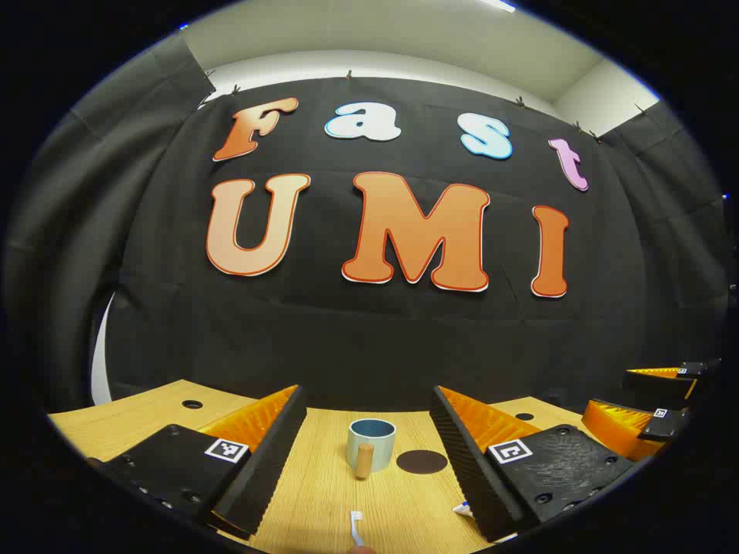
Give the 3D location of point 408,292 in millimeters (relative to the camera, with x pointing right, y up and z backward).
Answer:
(90, -41, -559)

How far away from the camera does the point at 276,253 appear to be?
54.7 centimetres

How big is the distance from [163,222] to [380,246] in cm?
65.7

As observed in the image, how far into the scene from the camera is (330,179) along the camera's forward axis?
562mm

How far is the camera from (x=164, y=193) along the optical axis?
52.5cm

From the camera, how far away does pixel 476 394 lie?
1.875 feet

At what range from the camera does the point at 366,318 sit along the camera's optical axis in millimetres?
554

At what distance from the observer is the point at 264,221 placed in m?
0.552

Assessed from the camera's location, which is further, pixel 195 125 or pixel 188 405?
pixel 195 125

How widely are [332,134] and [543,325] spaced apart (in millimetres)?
865

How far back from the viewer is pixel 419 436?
16.74 inches

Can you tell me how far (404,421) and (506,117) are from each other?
3.713 feet

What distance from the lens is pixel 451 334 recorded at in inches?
22.24

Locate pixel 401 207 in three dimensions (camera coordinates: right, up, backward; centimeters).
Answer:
(7.6, 18.8, -55.9)

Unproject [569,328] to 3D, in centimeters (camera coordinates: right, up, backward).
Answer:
(65.2, -18.4, -58.8)

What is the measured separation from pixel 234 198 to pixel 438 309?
0.610 metres

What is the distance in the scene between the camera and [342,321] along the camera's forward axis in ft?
1.808

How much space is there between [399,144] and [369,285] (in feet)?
1.445

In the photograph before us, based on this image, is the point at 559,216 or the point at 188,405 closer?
the point at 188,405

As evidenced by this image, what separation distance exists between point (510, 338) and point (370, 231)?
0.495 m
